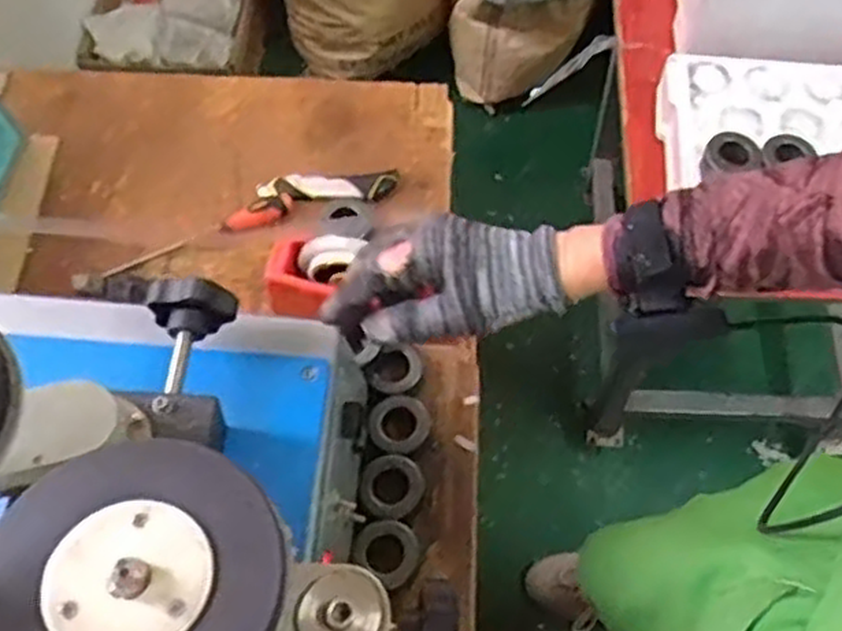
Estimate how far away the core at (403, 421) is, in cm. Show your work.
Edges: (366, 425), (432, 425)
Physical span ≈ 6.7 cm
Span in pixels = 432 − 366 = 66 px
Focal length ≈ 820 px
Distance from the camera = focal length × physical span ÷ span in pixels = 820 × 6.7 ÷ 66 = 83.2 cm
